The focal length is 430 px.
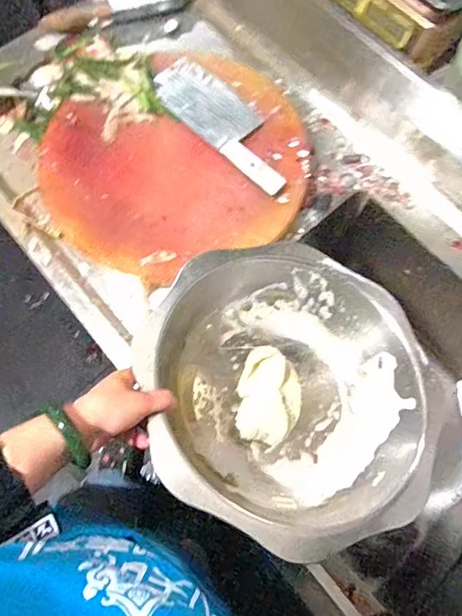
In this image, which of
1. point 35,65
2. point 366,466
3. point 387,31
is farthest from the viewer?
point 35,65

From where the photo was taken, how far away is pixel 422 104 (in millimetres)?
647

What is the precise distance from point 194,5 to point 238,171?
402mm

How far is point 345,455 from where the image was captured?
592 mm

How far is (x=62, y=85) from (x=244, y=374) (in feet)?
1.90

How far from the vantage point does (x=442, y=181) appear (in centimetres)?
68.6

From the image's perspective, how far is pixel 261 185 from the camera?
0.65m

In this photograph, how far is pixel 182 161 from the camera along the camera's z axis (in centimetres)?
67.3

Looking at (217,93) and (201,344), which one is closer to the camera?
(201,344)

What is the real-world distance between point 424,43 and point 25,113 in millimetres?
645

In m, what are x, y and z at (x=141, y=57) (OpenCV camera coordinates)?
(-0.150, -0.419, 0.724)

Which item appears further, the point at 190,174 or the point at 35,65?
the point at 35,65

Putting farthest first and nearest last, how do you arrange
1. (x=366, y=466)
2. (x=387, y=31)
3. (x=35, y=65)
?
(x=35, y=65) → (x=387, y=31) → (x=366, y=466)

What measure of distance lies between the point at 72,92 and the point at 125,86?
9.0 centimetres

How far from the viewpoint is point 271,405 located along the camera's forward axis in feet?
1.80

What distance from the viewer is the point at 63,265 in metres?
0.65

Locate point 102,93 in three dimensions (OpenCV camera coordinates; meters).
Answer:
(-0.214, -0.357, 0.720)

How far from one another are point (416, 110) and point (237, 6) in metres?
0.39

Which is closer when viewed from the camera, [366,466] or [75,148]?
[366,466]

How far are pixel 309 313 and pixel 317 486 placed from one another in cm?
25.5

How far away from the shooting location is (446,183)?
0.68m

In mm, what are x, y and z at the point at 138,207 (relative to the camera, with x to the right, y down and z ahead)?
(-139, -150, 647)

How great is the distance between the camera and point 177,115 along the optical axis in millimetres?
700
